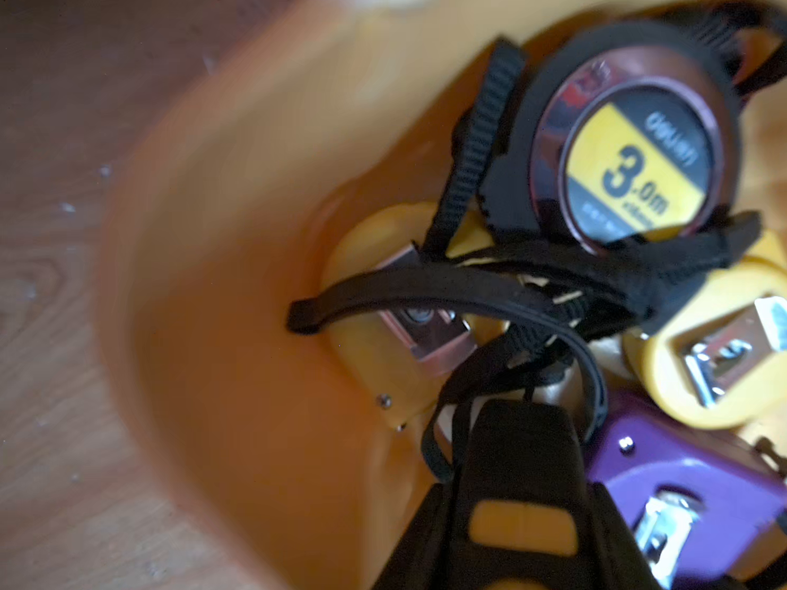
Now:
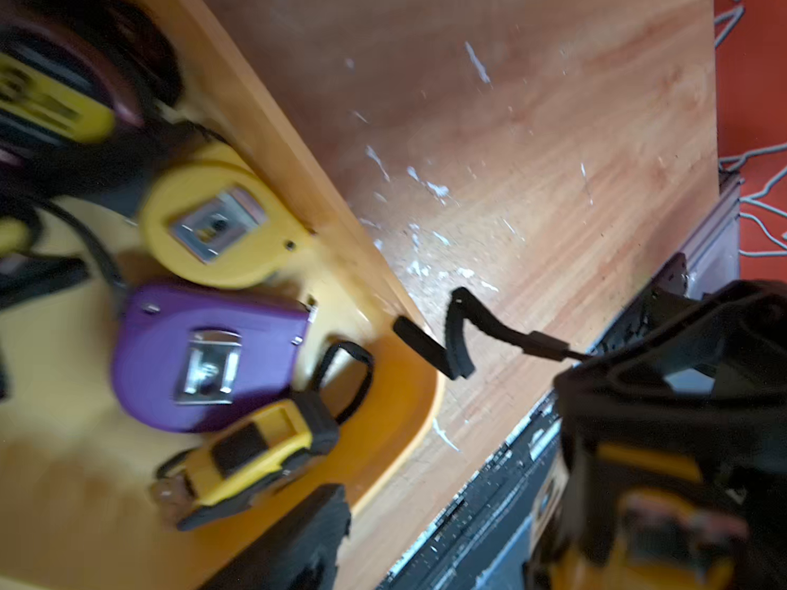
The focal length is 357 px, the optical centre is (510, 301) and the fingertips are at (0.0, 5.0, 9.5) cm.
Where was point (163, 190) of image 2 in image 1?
[700, 295]
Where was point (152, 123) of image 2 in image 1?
[716, 214]
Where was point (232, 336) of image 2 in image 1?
[694, 504]
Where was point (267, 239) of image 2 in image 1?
[780, 372]
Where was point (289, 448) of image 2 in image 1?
out of view
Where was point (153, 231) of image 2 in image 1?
[661, 343]
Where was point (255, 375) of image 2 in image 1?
[697, 556]
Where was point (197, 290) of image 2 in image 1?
[672, 428]
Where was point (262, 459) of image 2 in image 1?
out of view
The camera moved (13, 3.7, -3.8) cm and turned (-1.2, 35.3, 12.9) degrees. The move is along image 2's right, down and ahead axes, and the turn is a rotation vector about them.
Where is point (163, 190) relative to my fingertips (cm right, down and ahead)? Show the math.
Same point in image 1: (700, 295)
Lens distortion: small
With the camera's turn undone = (700, 295) rotated by (1.2, -35.3, -12.9) degrees = (460, 274)
Parallax in x = 460 - 163 = 297 px
Pixels from centre = 460 - 510 = -50 px
Depth = (focal length * move right - pixels from centre * move ahead) / parallax = (357 * 13 - (-50) * (-3.8)) / 297 = (4641 - 190) / 297 = 4451 / 297 = 15.0 cm
Right of the camera: about -14.6 cm
Down from the camera: about -4.4 cm
Offset = (right, down, depth) - fingertips = (-14.6, -4.4, 15.0) - (0.0, 5.0, 9.5) = (-14.6, -9.4, 5.5) cm
Would the fingertips close on that exact spot? no
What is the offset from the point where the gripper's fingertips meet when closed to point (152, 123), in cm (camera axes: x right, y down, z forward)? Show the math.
Same point in image 1: (716, 214)
Lens distortion: small
With the camera's turn undone = (716, 214) rotated by (1.2, -35.3, -12.9) degrees = (457, 201)
Parallax in x = 457 - 152 = 305 px
Pixels from centre = 457 - 510 = -53 px
Depth = (focal length * move right - pixels from centre * move ahead) / parallax = (357 * 13 - (-53) * (-3.8)) / 305 = (4641 - 201.4) / 305 = 4439.6 / 305 = 14.6 cm
Right of the camera: about -14.7 cm
Down from the camera: about -6.8 cm
Offset = (right, down, depth) - fingertips = (-14.7, -6.8, 14.6) - (0.0, 5.0, 9.5) = (-14.7, -11.8, 5.1) cm
Would the fingertips close on that exact spot? no
